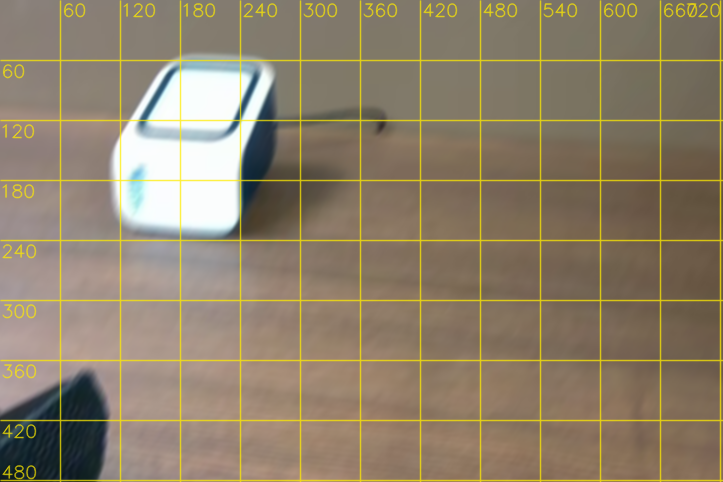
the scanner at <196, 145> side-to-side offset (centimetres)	16.5 left
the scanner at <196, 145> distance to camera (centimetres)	46.4
